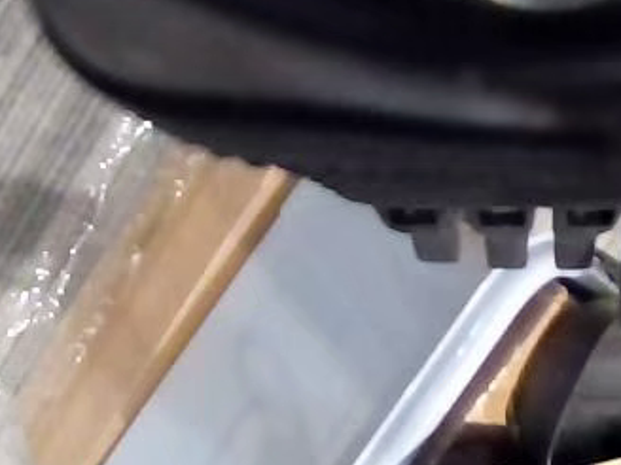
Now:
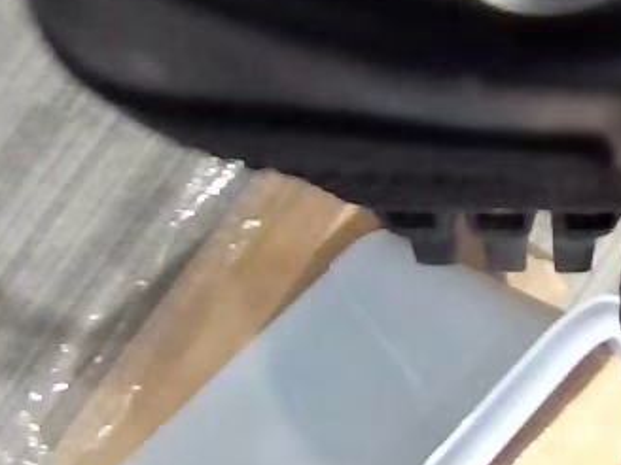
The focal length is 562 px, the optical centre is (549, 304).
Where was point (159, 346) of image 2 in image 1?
[111, 289]
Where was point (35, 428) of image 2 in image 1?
out of view
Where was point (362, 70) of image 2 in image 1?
on the gripper
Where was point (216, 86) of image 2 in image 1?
on the gripper
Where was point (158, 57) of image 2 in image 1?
on the gripper
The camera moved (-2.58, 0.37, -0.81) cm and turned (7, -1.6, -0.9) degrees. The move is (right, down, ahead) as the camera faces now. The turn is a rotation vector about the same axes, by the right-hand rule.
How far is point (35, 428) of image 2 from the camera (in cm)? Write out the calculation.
In image 1: out of view, so can't triangulate
Depth by eye ≈ 70.1 cm
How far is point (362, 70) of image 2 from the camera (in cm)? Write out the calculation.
In image 1: it moves with the camera, so can't triangulate
Depth by eye ≈ 4.8 cm
